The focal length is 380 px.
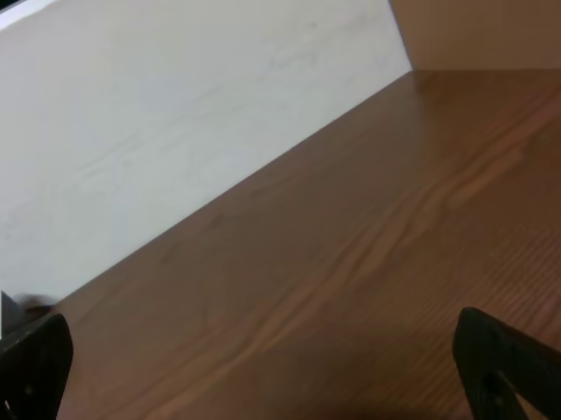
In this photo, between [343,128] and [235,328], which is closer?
[235,328]

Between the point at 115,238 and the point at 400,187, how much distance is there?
42.4 cm

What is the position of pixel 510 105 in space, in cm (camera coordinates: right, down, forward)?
(27.0, -12.4, 46.1)

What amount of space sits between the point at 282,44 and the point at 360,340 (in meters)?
0.47

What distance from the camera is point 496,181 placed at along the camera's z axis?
36.7cm

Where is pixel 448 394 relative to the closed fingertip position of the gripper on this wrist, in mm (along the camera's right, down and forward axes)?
(107, 77, 139)

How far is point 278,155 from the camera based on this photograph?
0.65m

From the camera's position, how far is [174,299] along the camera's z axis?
0.44 metres

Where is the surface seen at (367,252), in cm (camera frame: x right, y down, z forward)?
(8.2, 4.0, 36.5)

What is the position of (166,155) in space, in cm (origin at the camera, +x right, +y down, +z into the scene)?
(-17.5, -8.3, 57.1)

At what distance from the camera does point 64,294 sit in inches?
22.46

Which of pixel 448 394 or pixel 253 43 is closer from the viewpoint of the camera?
pixel 448 394

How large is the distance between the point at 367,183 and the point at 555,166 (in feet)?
0.59

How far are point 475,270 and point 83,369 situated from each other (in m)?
0.41

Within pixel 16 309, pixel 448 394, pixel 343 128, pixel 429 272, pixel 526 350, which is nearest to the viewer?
pixel 526 350

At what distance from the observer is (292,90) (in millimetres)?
620

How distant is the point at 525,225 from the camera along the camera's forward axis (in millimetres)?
311

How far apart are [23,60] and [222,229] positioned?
339mm

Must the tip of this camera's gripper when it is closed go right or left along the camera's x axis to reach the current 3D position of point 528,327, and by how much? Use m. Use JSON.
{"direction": "right", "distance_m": 0.161}

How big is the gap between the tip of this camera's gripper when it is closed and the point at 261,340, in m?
0.25

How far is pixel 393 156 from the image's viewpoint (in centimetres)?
48.5

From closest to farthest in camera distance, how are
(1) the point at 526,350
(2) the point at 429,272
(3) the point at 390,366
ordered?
1. (1) the point at 526,350
2. (3) the point at 390,366
3. (2) the point at 429,272

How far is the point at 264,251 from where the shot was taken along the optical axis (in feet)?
1.45

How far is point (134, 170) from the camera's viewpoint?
0.56 metres

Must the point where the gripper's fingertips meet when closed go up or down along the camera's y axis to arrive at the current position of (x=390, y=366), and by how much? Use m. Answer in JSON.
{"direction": "down", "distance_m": 0.073}

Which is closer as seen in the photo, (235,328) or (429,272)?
(429,272)

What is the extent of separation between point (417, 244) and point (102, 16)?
0.48 m
